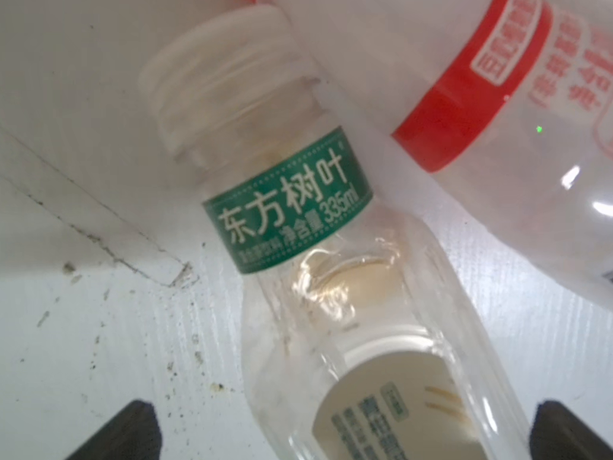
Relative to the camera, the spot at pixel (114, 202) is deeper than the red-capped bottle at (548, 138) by 2.0 in.
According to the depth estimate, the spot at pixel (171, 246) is 5.3 in from the camera.
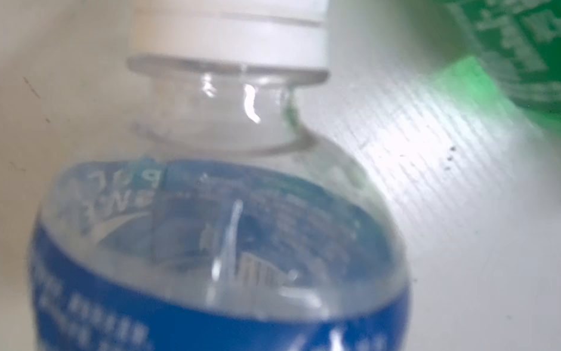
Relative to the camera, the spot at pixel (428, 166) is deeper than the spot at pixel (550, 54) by 1.9 in.
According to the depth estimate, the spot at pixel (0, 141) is 4.3 in from the camera.
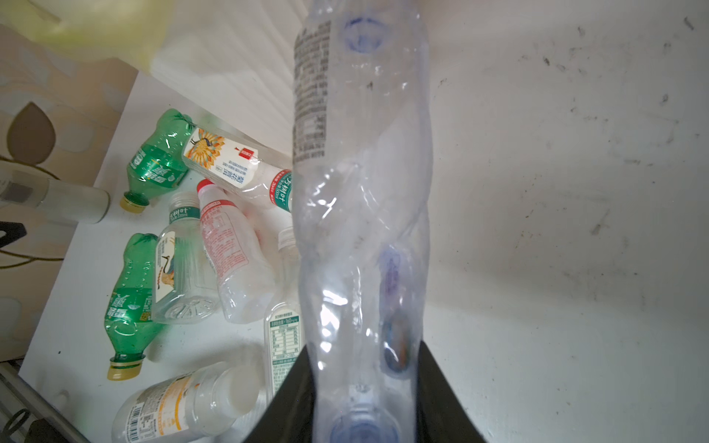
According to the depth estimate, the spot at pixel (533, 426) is 7.0 in from the camera.
